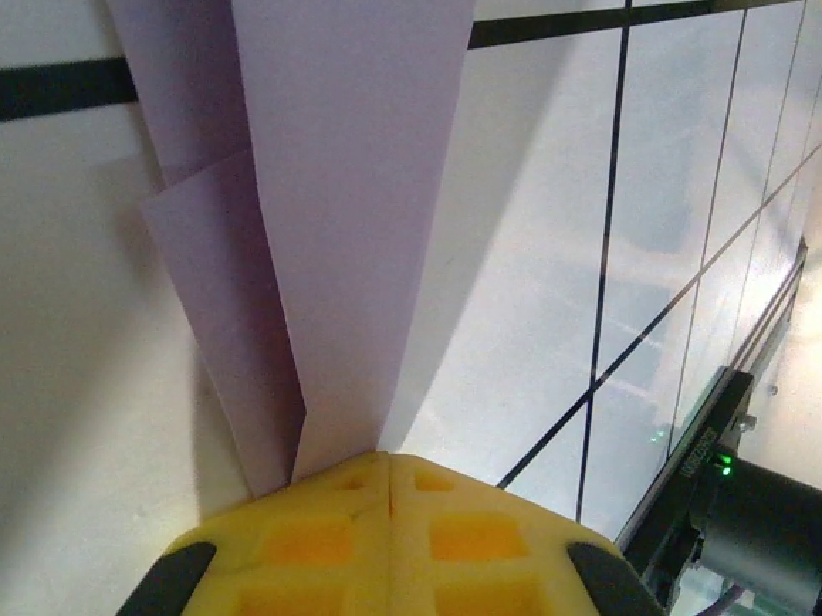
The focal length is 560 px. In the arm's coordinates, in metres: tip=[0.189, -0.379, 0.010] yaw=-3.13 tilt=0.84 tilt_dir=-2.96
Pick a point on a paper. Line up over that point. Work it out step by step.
Paper: at (352, 26)
Where the gripper would land: (370, 476)
Offset right in the picture ≈ -0.006 m
Offset up in the picture ≈ 0.070 m
Picture right, in the arm's axes = (cos(yaw), sin(yaw)) = (cos(-3.13), sin(-3.13)) = (-1.000, -0.012)
Picture up, in the arm's axes = (-sin(yaw), cos(yaw)) = (0.012, -1.000)
Move = offset right · picture right + offset up · picture up = -0.006 · (-1.000, -0.012) + 0.070 · (0.012, -1.000) = (0.007, -0.070) m
Target = tip + move = (0.189, -0.379) + (0.007, -0.070) = (0.196, -0.449) m
Length of the move = √(0.007² + (-0.070)²) = 0.070 m
Already lined up (within 0.02 m)? 0.070 ≥ 0.02, so no
